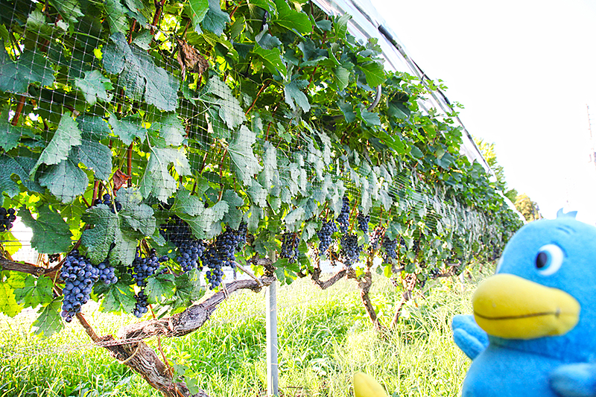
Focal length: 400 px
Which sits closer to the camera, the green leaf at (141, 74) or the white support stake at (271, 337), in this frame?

the green leaf

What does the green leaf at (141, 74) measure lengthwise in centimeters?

~14.5 cm

